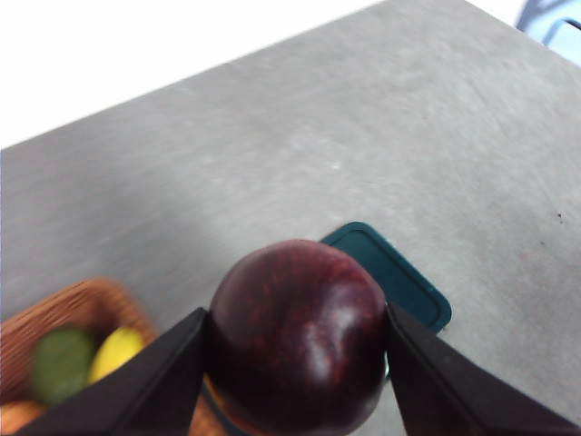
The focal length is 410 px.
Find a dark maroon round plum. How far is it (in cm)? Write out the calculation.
Position in the image: (297, 331)
Edge pixels: (207, 337), (385, 337)
Size in the image = 385 − 207 = 178 px
Physical size ≈ 4.7 cm
Distance from the camera = focal length × physical size / size in the image = 410 × 4.7 / 178 = 10.8 cm
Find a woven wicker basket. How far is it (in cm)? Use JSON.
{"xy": [97, 304], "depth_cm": 38.4}
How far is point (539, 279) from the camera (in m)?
0.510
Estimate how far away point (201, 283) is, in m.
0.465
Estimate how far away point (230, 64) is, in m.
0.697
